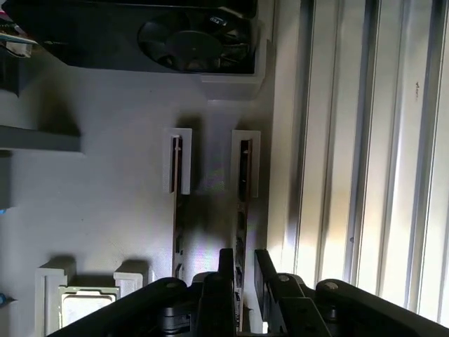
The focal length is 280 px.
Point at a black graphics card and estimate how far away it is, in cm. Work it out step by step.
Location: (139, 35)
Endpoints: (31, 36), (257, 36)
Apparent span = 257 - 31 = 226 px
True span ≈ 9.3 cm
Distance from the camera = focal length × true span / apparent span = 280 × 9.3 / 226 = 11.5 cm
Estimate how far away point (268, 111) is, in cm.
16.8
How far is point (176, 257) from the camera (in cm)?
15.5
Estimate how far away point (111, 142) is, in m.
0.17
